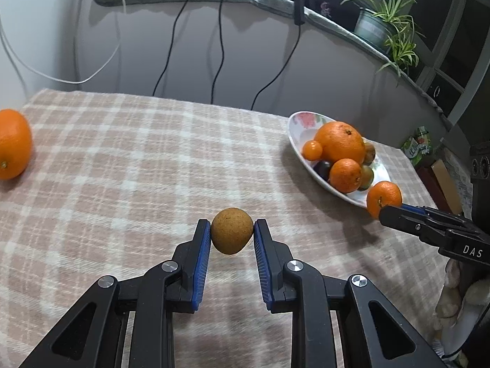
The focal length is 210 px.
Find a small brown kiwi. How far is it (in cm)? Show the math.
Position in the image: (231, 231)
Opposite edges: (218, 250), (243, 210)
Apparent size = √((243 - 218)² + (250 - 210)²) = 47 px
True size ≈ 2.6 cm
Distance = focal length × true size / apparent size = 210 × 2.6 / 47 = 11.6 cm
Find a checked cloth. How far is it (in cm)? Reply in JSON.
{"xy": [126, 183], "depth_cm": 17.1}
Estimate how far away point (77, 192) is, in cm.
14.8
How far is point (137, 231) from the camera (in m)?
0.146
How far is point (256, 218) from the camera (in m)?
0.189
